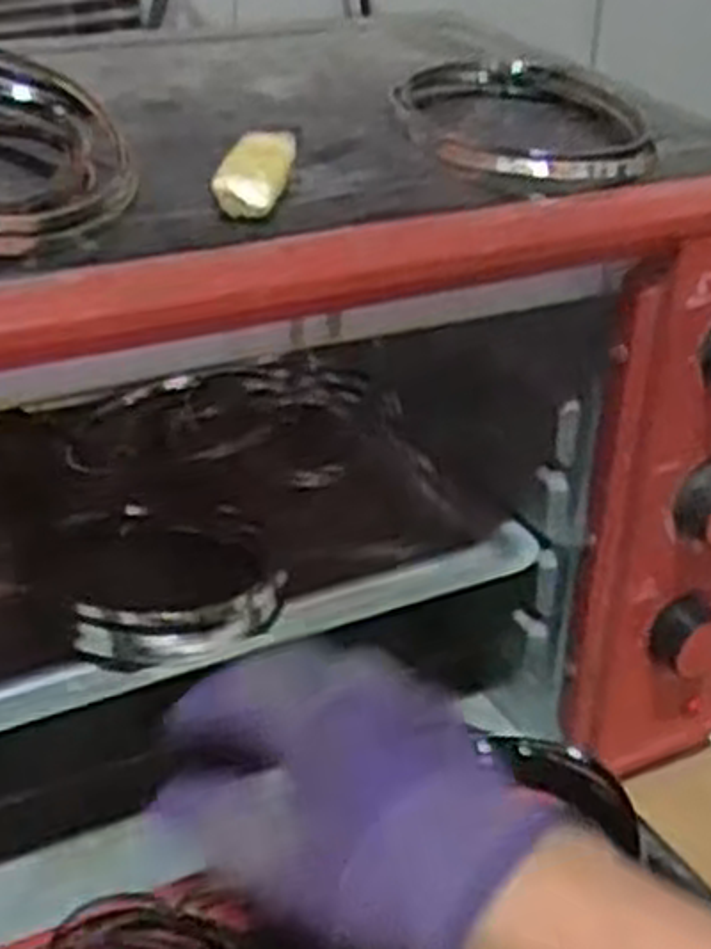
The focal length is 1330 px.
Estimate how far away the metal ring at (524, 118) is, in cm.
55.3
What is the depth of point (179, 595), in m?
0.581
